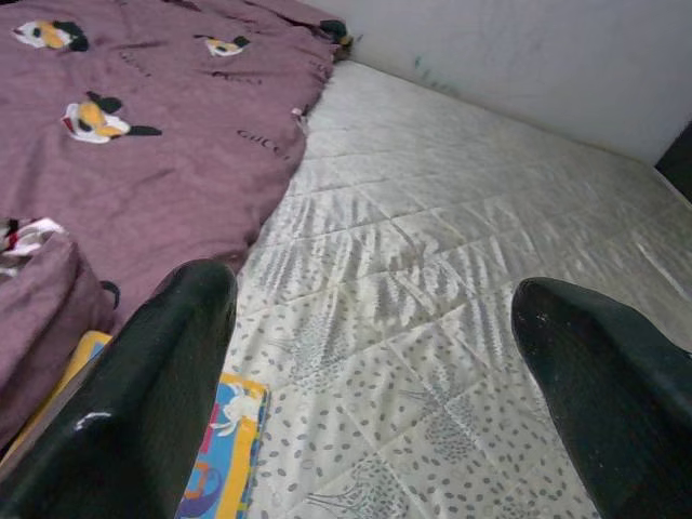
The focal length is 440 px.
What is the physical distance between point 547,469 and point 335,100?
867mm

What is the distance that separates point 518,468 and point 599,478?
1.421 feet

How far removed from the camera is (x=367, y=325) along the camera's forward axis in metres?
0.533

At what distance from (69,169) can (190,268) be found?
1.877ft

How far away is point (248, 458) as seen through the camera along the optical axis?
37.2 cm

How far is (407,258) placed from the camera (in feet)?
2.156

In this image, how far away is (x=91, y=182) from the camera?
547 millimetres

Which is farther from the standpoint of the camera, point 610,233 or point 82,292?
point 610,233

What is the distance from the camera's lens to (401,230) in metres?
0.711

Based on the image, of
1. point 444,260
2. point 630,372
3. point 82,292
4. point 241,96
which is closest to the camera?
point 630,372

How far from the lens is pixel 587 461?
0.247 ft

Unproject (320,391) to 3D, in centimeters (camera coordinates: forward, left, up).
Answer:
(44.7, 2.8, -13.3)

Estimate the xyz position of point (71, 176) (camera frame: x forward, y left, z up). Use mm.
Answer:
(542, 341, 104)

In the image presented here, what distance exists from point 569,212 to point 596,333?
3.293 feet

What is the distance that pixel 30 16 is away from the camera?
2.739 ft

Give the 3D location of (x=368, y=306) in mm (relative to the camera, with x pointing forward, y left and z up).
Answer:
(557, -25, -58)

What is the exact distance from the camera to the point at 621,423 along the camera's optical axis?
66 millimetres

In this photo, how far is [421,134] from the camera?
1.037 metres

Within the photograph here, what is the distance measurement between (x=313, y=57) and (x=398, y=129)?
0.966 feet

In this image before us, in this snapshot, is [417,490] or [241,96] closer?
[417,490]

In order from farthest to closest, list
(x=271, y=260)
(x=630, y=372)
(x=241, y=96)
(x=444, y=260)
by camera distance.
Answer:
1. (x=241, y=96)
2. (x=444, y=260)
3. (x=271, y=260)
4. (x=630, y=372)

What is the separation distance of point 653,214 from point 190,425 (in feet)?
4.337

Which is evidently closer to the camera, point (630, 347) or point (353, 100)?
point (630, 347)
